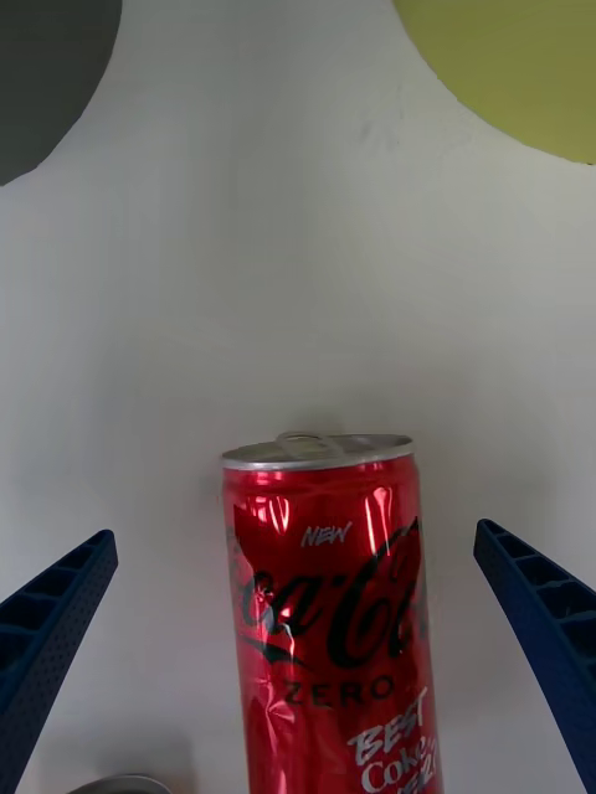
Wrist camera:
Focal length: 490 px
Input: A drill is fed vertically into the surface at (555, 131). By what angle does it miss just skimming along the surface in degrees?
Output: Approx. 2°.
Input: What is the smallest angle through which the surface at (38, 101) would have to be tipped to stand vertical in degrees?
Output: Approx. 1°.
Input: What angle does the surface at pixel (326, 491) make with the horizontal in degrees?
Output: Approx. 9°.
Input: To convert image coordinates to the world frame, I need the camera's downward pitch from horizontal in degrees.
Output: Approx. 88°.
